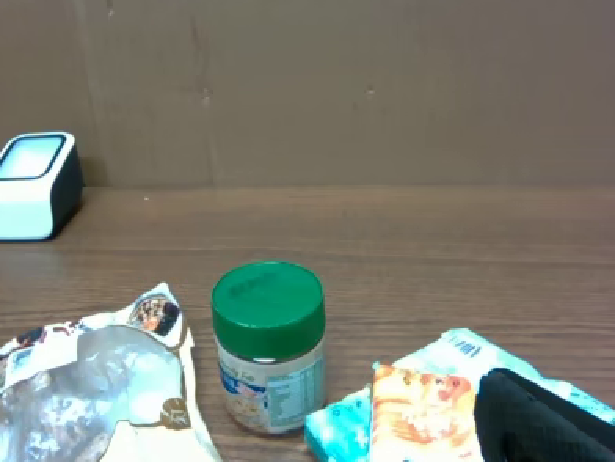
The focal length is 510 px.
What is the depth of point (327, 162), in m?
0.617
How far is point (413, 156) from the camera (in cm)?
59.2
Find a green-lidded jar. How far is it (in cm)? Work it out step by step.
Pixel: (269, 348)
Edges: (268, 261), (268, 434)
Apparent span = 434 − 261 = 173 px
True span ≈ 10.2 cm
Depth = focal length × true span / apparent span = 510 × 10.2 / 173 = 30.1 cm
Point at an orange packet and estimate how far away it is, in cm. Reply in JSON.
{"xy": [427, 420], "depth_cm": 24.7}
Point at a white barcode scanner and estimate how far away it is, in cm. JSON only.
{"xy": [30, 186], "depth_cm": 54.7}
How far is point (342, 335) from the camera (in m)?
0.382
